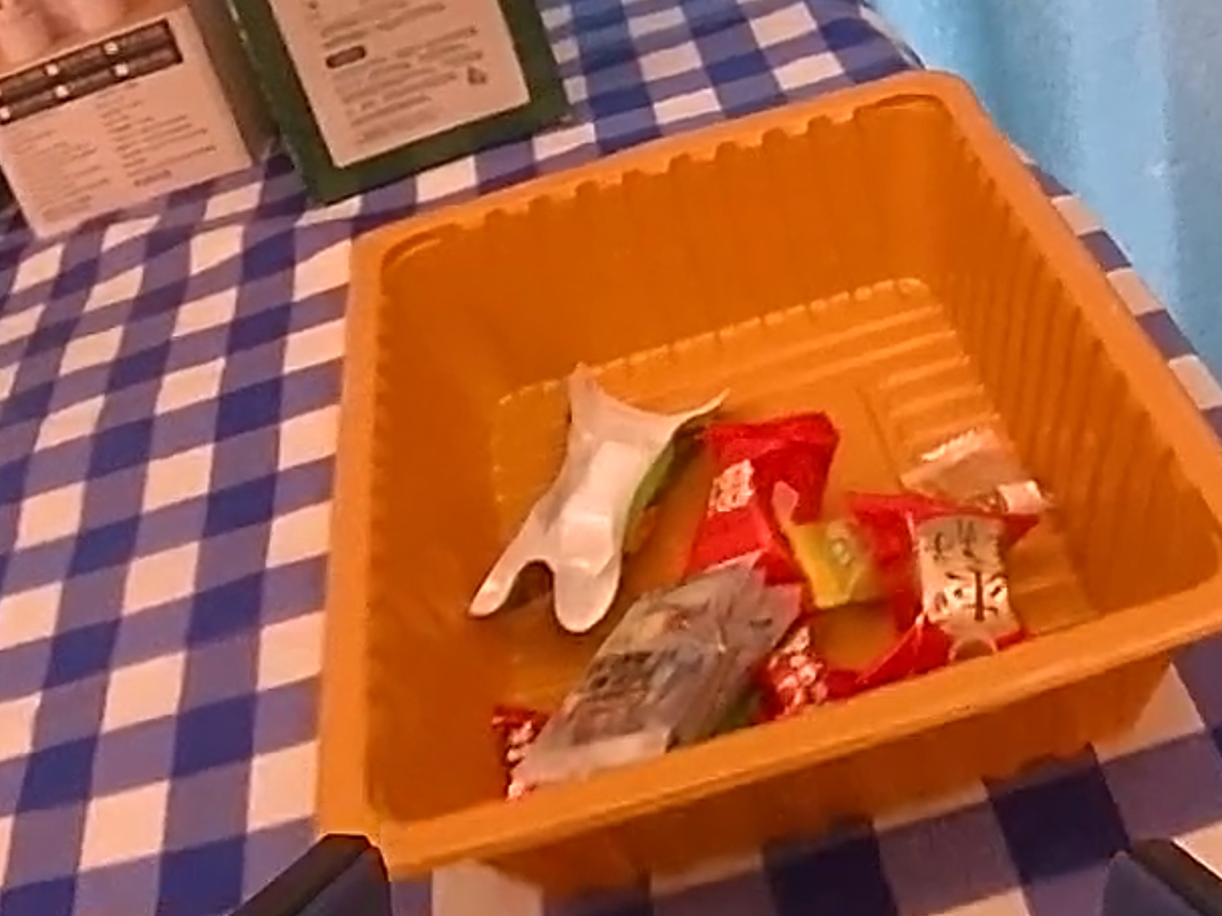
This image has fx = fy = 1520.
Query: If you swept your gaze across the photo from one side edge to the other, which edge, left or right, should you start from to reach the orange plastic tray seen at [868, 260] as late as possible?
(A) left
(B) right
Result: A
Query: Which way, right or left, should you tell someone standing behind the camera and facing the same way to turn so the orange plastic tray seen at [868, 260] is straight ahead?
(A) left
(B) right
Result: B
